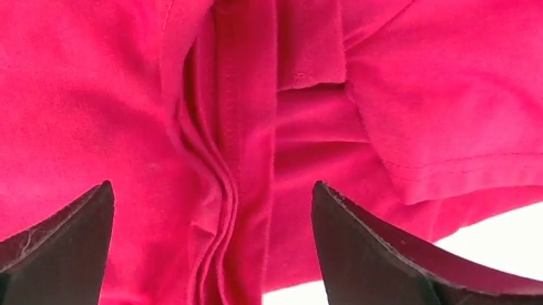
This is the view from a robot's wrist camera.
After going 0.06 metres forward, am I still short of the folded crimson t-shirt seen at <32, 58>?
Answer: Nope.
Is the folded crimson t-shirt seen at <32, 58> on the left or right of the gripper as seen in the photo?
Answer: Pretty sure it's left.
